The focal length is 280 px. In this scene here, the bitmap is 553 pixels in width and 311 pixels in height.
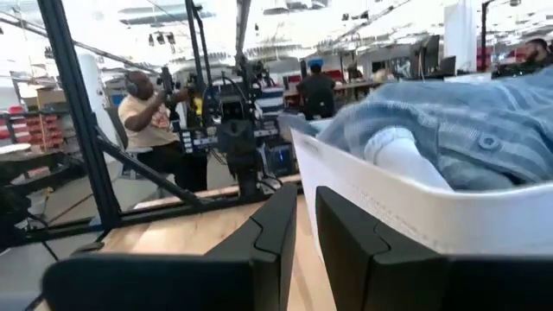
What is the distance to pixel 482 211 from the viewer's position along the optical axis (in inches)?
4.46

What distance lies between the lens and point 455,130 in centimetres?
23.2

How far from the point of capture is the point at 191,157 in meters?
2.371

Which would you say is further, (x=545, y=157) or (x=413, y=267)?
(x=545, y=157)

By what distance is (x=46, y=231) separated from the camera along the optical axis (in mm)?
729

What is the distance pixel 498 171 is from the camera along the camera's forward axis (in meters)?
0.206

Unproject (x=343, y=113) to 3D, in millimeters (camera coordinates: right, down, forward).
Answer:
(51, -32, 212)

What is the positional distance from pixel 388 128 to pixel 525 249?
0.081 metres

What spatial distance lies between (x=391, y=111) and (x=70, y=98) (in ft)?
2.431

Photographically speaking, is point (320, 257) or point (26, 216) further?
point (26, 216)

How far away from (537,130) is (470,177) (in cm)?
5.8

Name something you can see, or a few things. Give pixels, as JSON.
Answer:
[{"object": "person", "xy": [151, 122]}]

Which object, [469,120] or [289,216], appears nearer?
[289,216]

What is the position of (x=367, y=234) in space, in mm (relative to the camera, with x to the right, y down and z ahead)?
(22, 19, 67)

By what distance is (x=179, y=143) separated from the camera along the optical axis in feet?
7.849

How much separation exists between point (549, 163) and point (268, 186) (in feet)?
2.026

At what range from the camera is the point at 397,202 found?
0.513 feet

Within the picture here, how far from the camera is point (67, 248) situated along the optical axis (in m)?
0.653
